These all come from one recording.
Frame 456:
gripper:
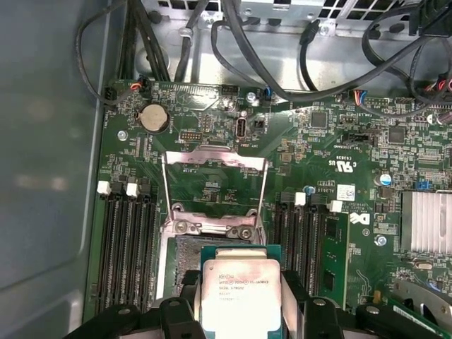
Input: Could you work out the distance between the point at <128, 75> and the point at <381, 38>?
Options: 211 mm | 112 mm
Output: 211 mm
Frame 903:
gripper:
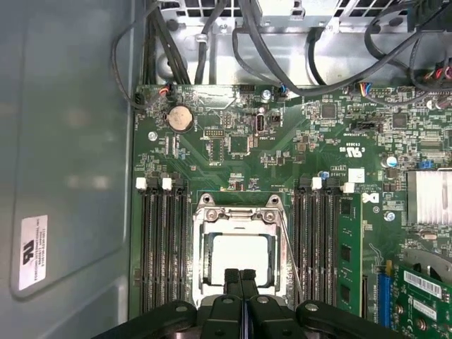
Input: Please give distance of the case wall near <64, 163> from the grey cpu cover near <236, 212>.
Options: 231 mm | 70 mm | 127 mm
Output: 127 mm
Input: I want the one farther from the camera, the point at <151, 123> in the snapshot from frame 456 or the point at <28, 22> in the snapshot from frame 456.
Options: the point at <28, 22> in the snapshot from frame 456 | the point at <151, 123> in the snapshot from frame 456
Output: the point at <151, 123> in the snapshot from frame 456
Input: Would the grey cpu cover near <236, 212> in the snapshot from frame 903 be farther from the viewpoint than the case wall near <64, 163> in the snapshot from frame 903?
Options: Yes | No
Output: Yes
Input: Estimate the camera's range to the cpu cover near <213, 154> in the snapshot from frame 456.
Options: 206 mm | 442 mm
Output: 206 mm
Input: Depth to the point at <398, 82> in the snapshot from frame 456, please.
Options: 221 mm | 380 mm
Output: 221 mm
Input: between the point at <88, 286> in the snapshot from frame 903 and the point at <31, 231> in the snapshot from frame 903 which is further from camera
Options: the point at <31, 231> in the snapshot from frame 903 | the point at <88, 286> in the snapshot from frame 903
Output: the point at <88, 286> in the snapshot from frame 903
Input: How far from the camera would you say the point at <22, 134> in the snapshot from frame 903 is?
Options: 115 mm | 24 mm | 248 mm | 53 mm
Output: 115 mm
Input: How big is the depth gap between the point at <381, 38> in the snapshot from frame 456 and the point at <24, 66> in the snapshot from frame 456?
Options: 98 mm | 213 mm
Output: 98 mm
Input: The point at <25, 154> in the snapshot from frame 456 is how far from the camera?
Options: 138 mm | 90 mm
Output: 138 mm
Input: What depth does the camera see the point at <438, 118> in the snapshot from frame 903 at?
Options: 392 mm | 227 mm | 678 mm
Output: 227 mm
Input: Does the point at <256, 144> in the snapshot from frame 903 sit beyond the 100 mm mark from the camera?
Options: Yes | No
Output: Yes
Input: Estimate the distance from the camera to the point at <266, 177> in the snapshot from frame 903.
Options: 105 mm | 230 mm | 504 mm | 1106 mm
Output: 230 mm
